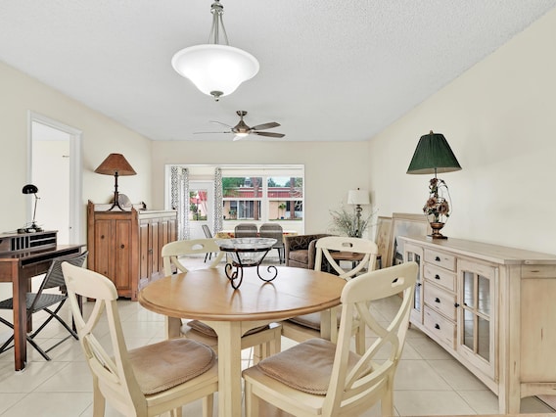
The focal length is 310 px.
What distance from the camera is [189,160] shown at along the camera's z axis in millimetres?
5993

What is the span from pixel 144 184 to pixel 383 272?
541 centimetres

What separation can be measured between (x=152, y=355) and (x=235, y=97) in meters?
2.96

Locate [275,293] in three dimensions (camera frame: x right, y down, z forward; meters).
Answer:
(-0.01, 0.43, 1.58)

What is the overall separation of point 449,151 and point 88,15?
289 cm

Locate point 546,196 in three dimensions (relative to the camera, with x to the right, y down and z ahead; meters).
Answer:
(1.76, -0.08, 2.04)

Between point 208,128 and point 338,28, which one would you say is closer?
point 338,28

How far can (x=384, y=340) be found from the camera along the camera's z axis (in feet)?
3.91

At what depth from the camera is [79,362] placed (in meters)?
2.49

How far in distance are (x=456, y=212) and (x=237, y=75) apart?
2583mm

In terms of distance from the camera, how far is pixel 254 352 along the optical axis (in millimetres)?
2187

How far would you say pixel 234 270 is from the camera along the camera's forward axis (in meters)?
1.87

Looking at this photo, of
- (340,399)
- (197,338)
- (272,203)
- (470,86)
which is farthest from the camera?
(272,203)

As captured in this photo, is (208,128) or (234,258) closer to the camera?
(234,258)

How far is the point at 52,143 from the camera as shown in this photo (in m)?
5.09

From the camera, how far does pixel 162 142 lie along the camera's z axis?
19.8 feet

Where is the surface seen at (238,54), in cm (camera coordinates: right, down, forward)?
(-19, -73, 148)

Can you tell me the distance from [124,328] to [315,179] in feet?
13.4

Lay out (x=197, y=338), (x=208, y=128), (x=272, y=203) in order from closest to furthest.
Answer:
(x=197, y=338)
(x=208, y=128)
(x=272, y=203)

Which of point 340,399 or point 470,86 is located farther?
point 470,86

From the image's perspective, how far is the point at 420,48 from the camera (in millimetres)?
2508

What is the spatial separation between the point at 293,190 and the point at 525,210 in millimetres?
6451

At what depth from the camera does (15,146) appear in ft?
9.61
